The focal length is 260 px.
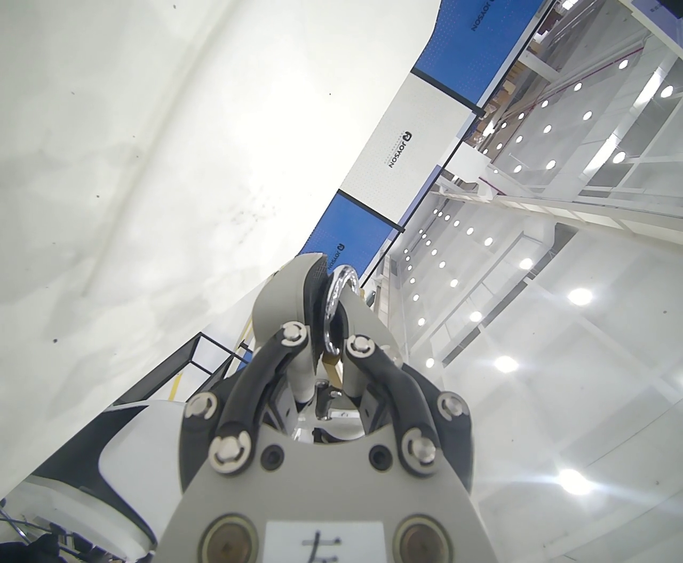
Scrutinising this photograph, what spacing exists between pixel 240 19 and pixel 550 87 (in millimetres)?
14020

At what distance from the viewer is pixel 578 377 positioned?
19.744 ft

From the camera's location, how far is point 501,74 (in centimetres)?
236.9

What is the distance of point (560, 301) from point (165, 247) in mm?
9594

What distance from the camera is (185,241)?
0.623 ft

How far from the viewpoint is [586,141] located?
7186 mm

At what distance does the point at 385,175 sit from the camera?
3.014 meters

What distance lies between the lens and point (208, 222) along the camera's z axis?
201mm

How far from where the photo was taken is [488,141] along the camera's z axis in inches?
415.07

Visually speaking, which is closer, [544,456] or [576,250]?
[544,456]

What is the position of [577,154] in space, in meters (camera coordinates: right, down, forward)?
(7.604, -3.974, 7.355)

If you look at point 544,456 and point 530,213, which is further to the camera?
point 530,213

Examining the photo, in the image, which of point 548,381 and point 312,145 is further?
point 548,381

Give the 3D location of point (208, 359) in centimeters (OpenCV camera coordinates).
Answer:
(-149.8, 93.4, 305.8)

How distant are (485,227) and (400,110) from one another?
28.695ft

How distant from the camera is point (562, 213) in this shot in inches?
293.29

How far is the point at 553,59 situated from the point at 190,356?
15047mm
